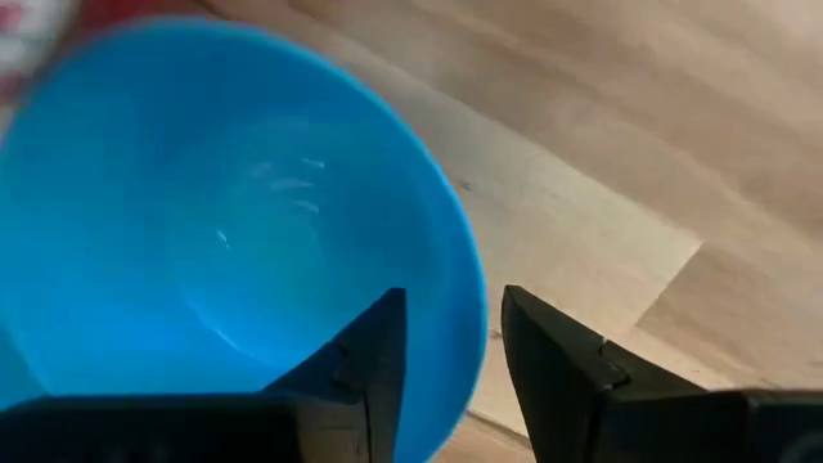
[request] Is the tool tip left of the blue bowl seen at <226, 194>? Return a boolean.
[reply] False
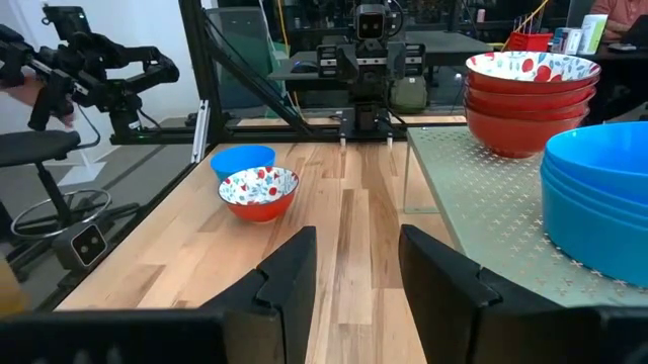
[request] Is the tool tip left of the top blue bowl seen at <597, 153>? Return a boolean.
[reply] True
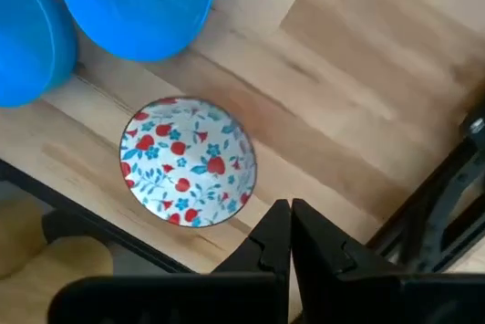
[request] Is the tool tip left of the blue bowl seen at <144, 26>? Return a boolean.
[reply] False
